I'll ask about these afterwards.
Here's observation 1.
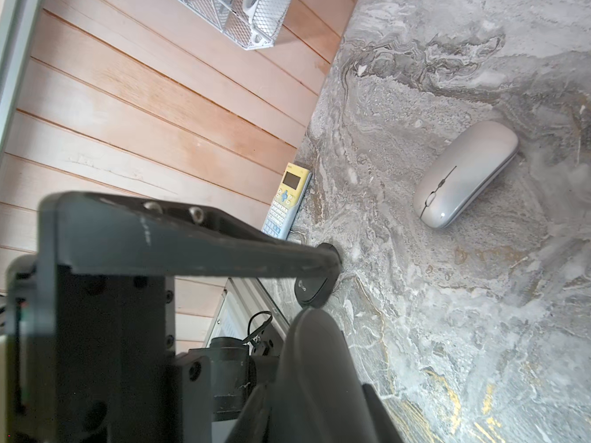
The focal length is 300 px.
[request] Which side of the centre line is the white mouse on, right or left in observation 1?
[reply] Right.
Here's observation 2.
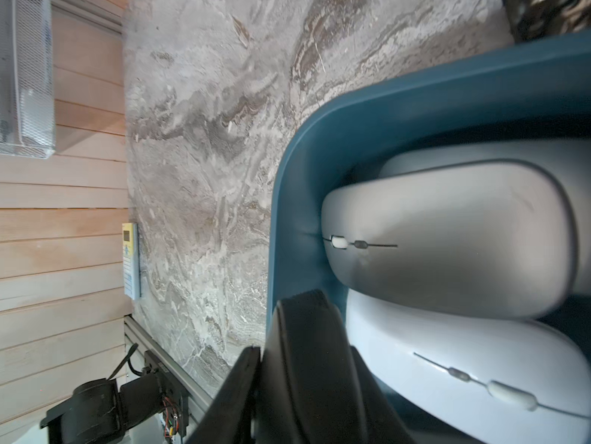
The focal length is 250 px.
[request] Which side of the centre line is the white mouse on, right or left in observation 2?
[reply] Right.
